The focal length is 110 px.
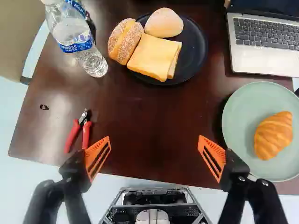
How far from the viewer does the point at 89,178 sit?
121 mm

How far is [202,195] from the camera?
866 mm

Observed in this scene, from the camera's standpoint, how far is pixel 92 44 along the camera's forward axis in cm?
23.5

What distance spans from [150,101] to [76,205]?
0.831 feet

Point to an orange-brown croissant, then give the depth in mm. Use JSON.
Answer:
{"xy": [274, 135], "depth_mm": 244}

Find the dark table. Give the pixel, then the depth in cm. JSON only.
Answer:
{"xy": [154, 112], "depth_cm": 30.0}

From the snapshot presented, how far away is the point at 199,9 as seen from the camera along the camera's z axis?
1.192 ft

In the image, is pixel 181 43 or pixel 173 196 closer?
pixel 181 43

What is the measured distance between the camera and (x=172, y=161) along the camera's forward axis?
0.907 feet

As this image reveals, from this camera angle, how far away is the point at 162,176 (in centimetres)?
27.0

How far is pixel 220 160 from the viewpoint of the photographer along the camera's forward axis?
0.399ft

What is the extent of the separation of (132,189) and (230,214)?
983 mm

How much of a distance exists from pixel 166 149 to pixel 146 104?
5.11 inches

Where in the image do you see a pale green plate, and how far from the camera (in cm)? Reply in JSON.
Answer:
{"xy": [238, 112], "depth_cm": 28.8}

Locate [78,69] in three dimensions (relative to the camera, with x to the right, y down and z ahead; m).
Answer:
(-0.222, -0.141, 0.326)

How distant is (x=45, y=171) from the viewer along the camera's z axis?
3.009ft

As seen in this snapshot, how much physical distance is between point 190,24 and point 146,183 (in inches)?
39.85

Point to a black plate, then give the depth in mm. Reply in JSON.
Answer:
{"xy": [198, 49], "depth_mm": 325}

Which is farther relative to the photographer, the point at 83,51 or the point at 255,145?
the point at 255,145

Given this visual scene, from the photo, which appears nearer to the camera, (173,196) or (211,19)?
(211,19)

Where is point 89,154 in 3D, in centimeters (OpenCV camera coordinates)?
(-7.5, 4.5, 12.9)
